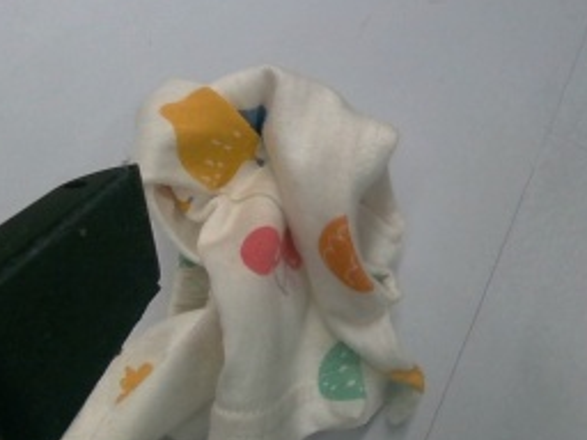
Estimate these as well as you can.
The spot at pixel (342, 438) has a depth from the camera of 0.17m.
Of the spot at pixel (200, 69) and the spot at pixel (127, 402), the more remote from the camera is the spot at pixel (200, 69).
Between the spot at pixel (182, 326) and the spot at pixel (400, 147), the lens is nearest to the spot at pixel (182, 326).
The depth of the spot at pixel (269, 292) is 0.14m.
Measured from the camera, the spot at pixel (345, 161) is 0.13m away.
